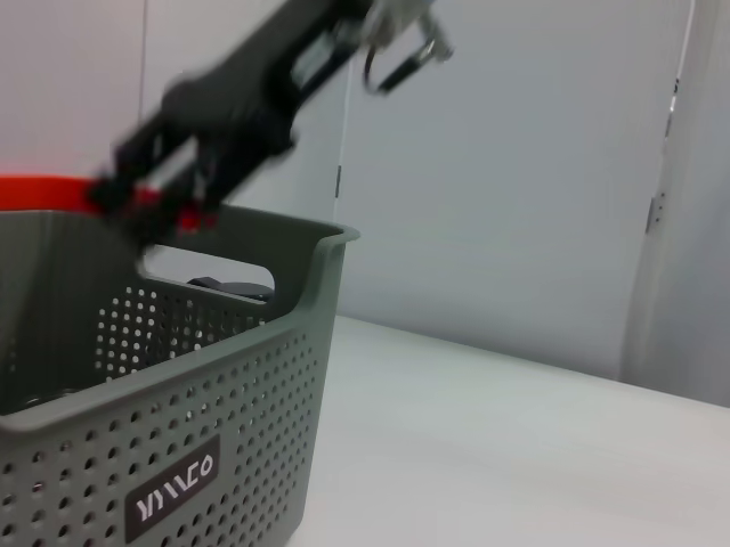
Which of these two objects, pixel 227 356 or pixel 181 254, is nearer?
pixel 227 356

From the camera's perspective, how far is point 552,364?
877 mm

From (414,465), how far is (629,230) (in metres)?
0.447

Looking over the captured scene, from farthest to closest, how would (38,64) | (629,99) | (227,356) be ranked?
(629,99), (38,64), (227,356)

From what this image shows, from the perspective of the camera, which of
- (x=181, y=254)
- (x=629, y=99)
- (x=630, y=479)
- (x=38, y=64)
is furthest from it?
(x=629, y=99)

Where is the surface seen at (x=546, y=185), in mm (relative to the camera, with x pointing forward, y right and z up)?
(850, 231, 113)

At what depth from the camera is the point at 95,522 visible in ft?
0.805

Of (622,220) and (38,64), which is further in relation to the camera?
(622,220)

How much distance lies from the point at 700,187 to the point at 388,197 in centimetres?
37.0

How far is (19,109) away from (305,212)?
0.425 metres

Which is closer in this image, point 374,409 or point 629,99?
point 374,409

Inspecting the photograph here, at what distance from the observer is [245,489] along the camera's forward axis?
0.340 metres

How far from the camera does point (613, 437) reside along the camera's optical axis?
646 mm

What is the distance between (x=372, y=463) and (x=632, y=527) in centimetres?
19.0

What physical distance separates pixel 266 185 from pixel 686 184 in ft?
1.581

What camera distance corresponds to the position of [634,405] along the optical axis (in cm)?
74.0

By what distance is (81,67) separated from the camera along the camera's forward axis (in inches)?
20.64

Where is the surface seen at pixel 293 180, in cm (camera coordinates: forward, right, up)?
(83.4, -7.6, 11.7)

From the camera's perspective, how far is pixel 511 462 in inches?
22.43

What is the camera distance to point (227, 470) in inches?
12.55

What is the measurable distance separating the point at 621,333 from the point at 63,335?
0.630 m

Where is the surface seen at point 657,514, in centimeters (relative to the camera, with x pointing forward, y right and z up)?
(51.4, 22.0, -17.4)

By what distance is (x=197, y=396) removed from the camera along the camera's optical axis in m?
0.284
